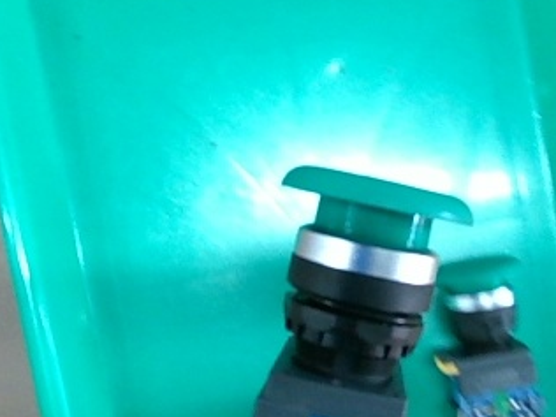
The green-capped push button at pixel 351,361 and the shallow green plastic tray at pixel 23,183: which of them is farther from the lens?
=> shallow green plastic tray
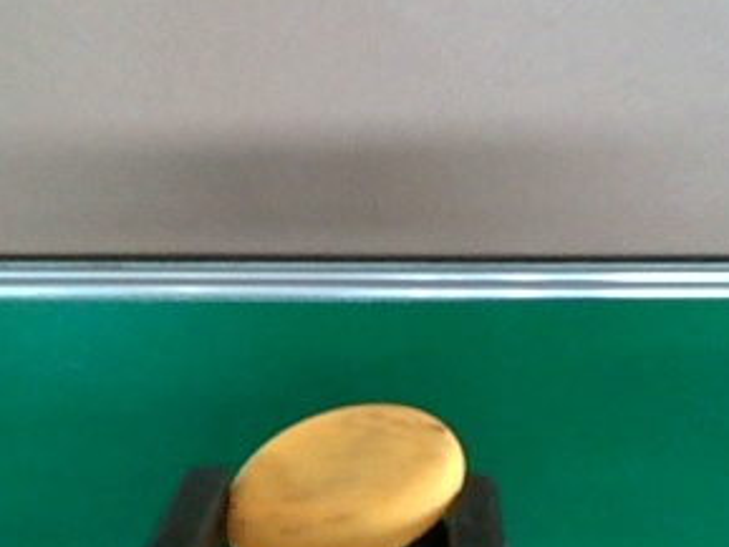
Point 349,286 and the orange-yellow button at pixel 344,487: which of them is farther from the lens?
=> point 349,286
